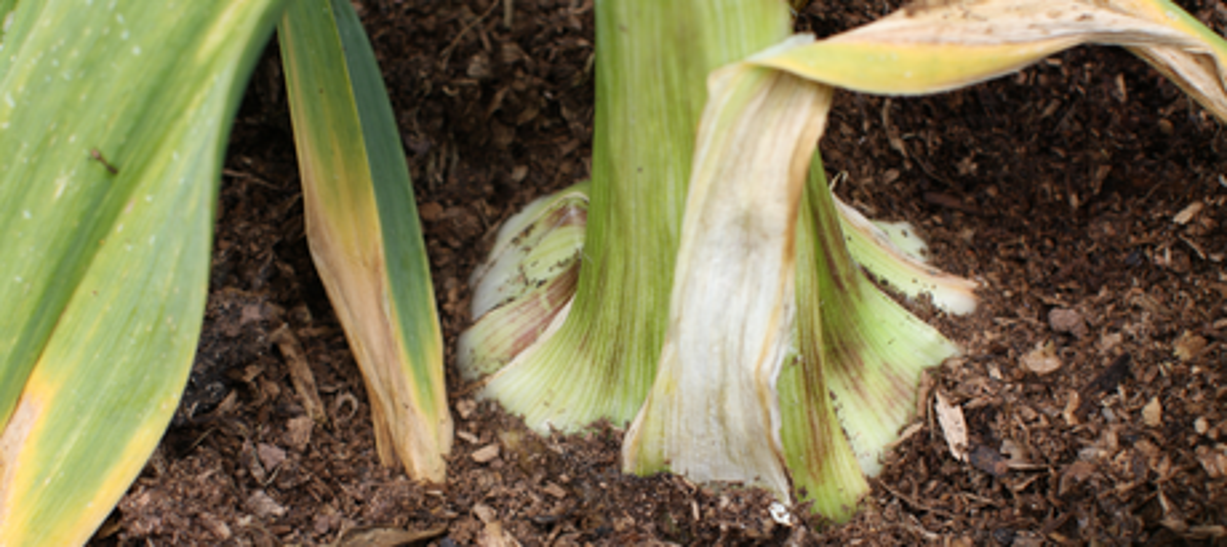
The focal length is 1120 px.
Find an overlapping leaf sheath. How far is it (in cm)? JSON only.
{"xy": [734, 289], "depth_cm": 21.8}
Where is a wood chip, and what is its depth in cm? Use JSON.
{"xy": [300, 372], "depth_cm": 28.1}
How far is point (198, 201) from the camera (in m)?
0.204
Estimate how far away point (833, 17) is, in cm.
35.9
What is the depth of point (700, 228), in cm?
21.4
